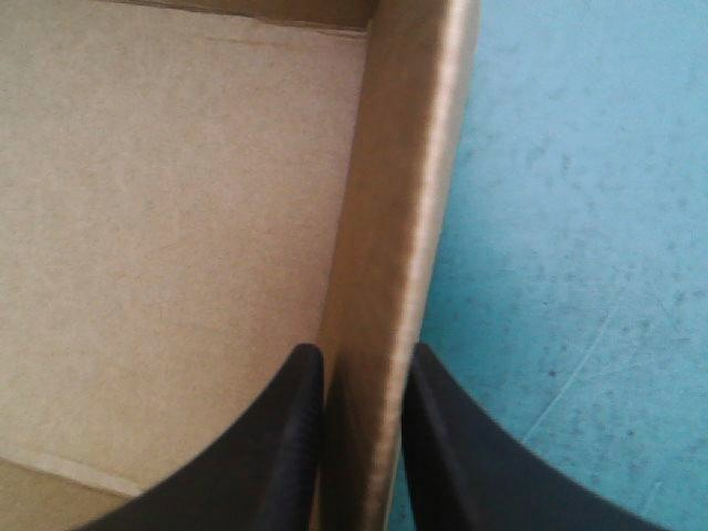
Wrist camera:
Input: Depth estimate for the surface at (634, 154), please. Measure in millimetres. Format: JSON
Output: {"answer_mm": 182}
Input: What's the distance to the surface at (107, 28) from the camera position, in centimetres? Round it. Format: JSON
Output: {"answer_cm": 20}
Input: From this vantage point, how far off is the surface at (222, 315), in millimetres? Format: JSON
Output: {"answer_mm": 197}
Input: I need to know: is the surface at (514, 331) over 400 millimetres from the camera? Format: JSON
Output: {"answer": false}
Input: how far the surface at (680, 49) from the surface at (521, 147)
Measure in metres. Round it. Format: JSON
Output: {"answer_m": 0.06}
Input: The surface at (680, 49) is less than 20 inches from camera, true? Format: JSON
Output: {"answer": true}
